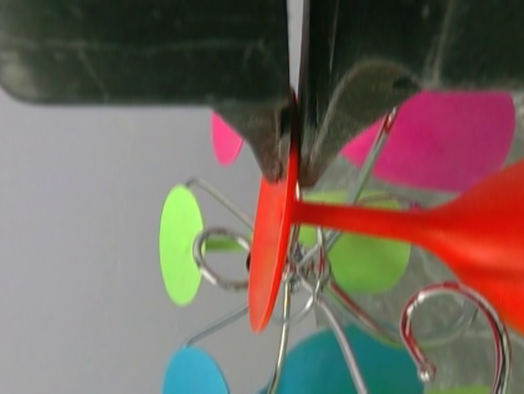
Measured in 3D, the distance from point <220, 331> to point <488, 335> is 0.329 m.
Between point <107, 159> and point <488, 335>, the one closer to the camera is point <488, 335>.
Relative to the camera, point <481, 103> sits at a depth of 0.288 m.
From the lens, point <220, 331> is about 0.639 m away.
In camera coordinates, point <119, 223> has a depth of 0.628 m.
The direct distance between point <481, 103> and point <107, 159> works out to 0.496 m.
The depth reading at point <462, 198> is 0.157 m.
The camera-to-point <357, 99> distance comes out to 0.087 m.
